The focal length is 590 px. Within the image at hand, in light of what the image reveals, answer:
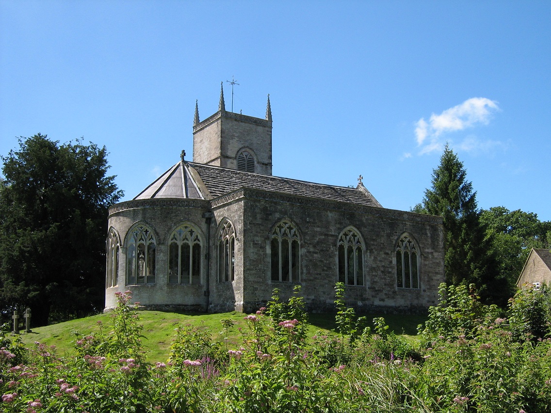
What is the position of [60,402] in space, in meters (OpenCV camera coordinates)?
(-3.16, 2.88, 8.69)

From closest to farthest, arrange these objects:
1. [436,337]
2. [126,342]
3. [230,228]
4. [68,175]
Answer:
[126,342]
[436,337]
[230,228]
[68,175]

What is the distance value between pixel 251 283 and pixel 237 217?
3089mm

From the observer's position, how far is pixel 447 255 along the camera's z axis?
4006 cm

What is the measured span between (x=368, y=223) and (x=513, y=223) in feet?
172

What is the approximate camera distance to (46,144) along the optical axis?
41.1 meters

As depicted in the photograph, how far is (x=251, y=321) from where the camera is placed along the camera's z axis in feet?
40.0

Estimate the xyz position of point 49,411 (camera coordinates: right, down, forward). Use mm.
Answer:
(-3319, 3020, 8672)

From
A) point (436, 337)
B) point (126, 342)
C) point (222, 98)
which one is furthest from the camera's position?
point (222, 98)

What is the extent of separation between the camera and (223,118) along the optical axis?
4931 centimetres

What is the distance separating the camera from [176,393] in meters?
9.35

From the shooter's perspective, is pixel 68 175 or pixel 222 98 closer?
pixel 68 175

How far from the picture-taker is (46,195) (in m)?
39.6

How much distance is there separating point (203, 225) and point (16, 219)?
1683cm

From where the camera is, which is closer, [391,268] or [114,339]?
[114,339]

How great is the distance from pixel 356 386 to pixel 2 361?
6.46 meters

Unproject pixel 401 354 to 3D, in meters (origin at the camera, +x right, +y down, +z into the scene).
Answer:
(3.64, 4.27, 17.02)

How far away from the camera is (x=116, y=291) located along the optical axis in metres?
29.3

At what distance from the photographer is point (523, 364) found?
12070mm

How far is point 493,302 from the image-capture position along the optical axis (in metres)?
38.8

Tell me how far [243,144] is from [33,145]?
16.9m

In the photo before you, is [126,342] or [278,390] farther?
[126,342]

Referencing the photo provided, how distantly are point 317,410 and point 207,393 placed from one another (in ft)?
7.27
